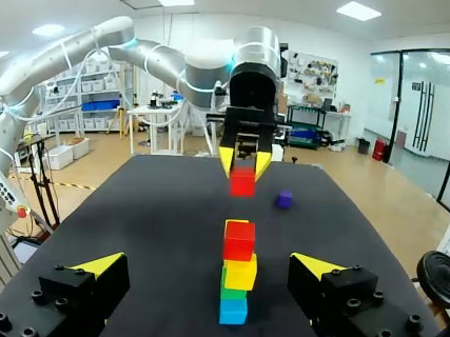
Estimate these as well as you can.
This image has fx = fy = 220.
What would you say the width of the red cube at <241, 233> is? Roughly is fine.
3 centimeters
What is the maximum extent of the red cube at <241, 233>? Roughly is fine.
4 centimeters
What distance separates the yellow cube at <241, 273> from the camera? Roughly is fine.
21 centimeters
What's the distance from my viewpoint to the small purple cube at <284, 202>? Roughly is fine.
49 centimeters
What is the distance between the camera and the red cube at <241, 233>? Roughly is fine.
22 centimeters
